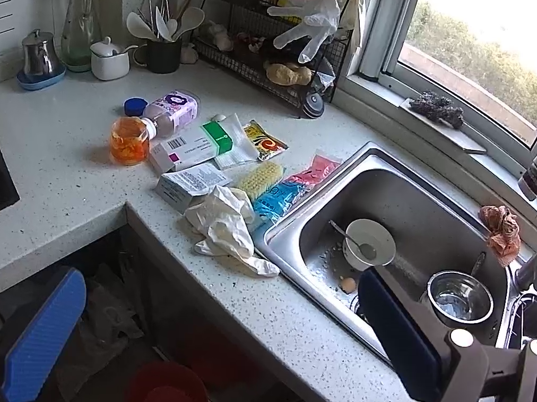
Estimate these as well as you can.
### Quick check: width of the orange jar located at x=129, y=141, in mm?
62 millimeters, roughly.

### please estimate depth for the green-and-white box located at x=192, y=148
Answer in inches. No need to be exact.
Estimated at 20 inches.

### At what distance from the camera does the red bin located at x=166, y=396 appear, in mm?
About 820 millimeters.

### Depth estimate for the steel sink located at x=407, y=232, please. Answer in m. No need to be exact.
Approximately 0.61 meters.

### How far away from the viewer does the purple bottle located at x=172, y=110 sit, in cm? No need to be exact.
Approximately 54 centimeters.

